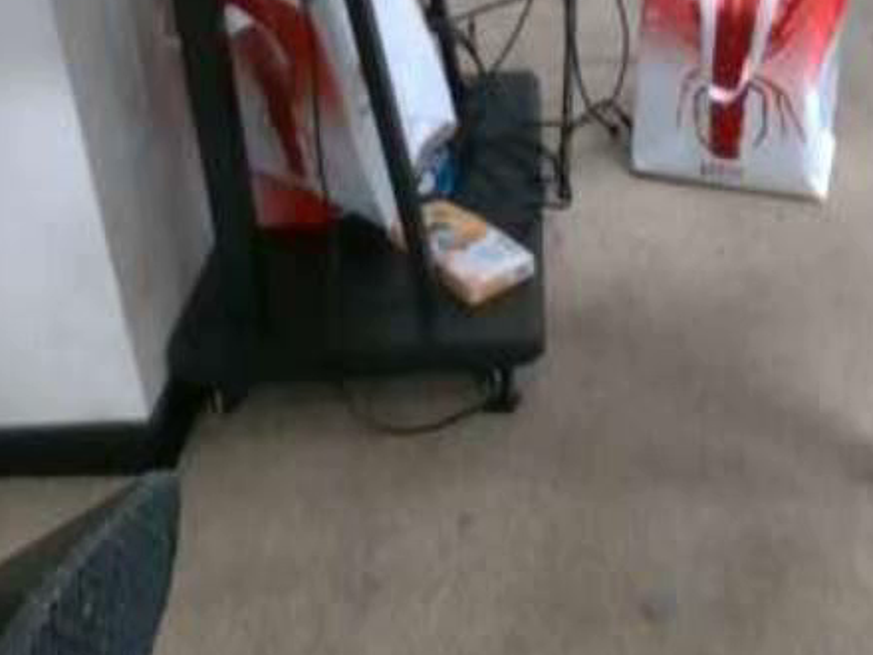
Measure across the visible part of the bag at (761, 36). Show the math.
Physical span ~ 26.0 cm
Opposite edges: (644, 21), (835, 46)
Span in pixels = sqrt((835 - 644)**2 + (46 - 21)**2) = 193 px
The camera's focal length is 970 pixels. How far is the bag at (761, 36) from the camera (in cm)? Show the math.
Depth = focal length * physical span / span in pixels = 970 * 26.0 / 193 = 130.7 cm
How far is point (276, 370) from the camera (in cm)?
106.1
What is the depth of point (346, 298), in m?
1.117
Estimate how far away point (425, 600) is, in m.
0.894
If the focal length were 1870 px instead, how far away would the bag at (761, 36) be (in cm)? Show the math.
Depth = focal length * physical span / span in pixels = 1870 * 26.0 / 193 = 251.9 cm
